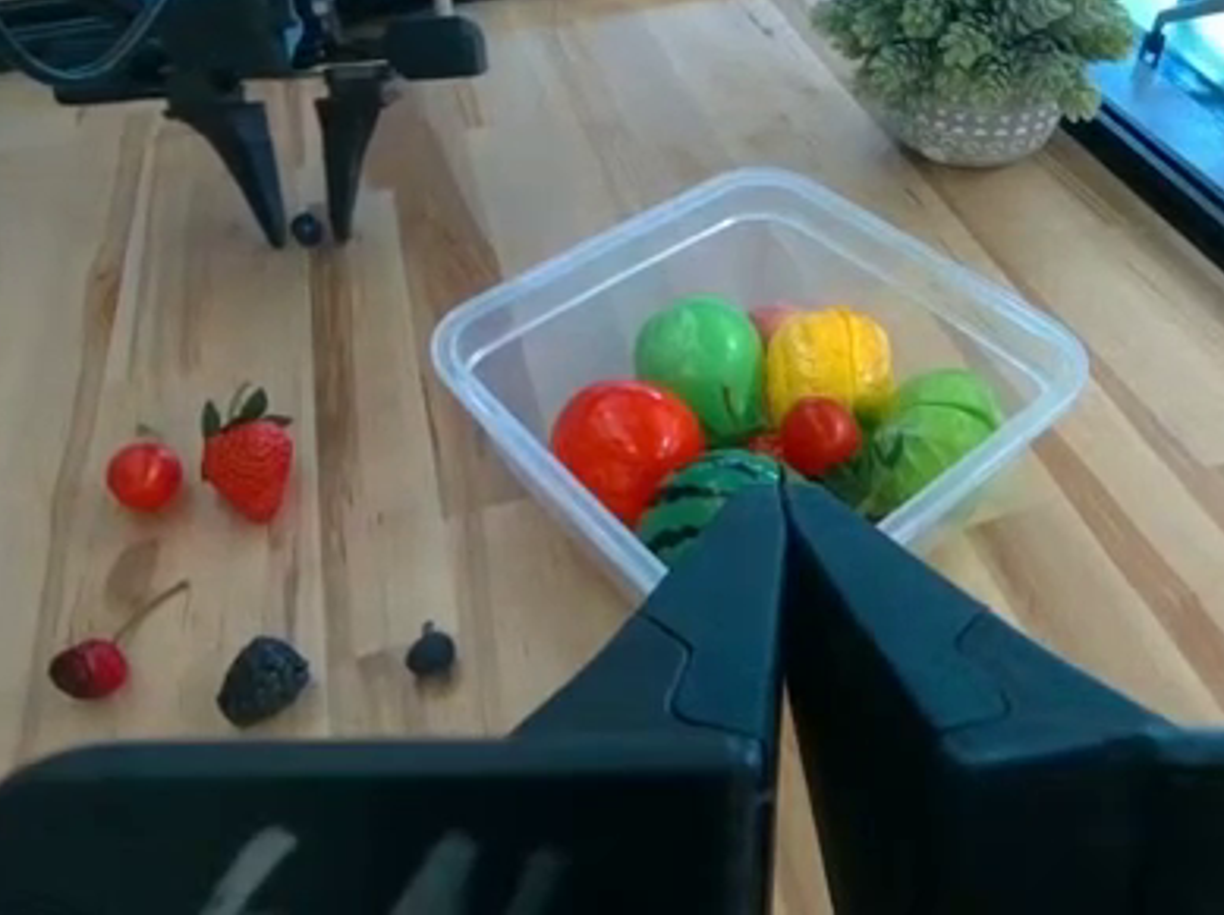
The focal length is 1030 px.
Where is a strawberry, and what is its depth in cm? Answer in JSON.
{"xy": [250, 448], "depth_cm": 37.3}
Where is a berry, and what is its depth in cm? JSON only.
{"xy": [432, 658], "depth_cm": 32.8}
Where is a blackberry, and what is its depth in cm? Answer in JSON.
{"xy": [265, 683], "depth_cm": 31.8}
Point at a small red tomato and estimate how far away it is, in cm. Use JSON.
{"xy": [816, 432], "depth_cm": 34.5}
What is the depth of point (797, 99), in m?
0.603
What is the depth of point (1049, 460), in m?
0.391
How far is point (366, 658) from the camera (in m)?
0.336
